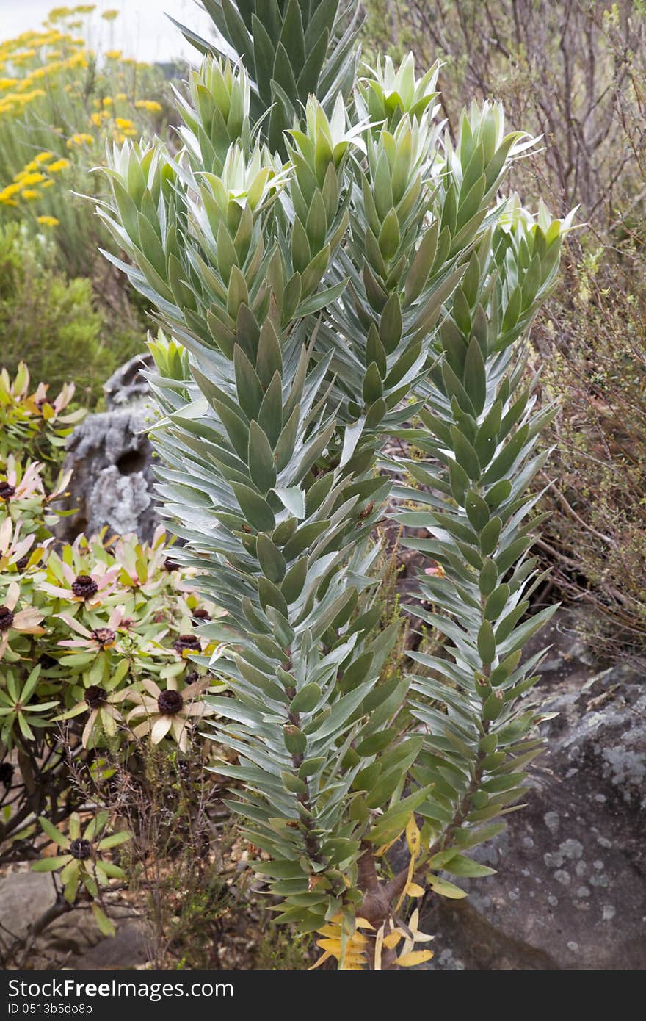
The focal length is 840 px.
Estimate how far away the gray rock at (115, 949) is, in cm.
253.9
